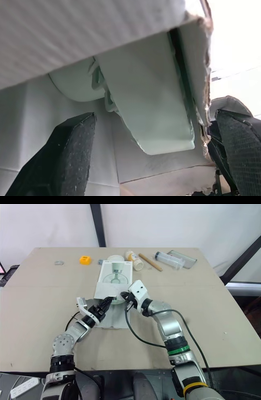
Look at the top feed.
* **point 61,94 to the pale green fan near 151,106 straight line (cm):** 7.2
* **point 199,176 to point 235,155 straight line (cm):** 9.9
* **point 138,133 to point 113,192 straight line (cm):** 9.6
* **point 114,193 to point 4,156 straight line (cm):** 10.1
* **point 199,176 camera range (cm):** 16.7
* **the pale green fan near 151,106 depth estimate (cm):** 7.6
